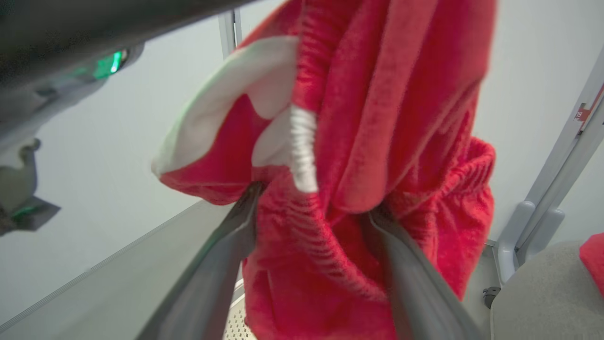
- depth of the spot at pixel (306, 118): 0.08m
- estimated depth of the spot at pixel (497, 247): 0.65m
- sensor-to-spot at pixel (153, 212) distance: 0.67m
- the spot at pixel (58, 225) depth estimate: 0.49m
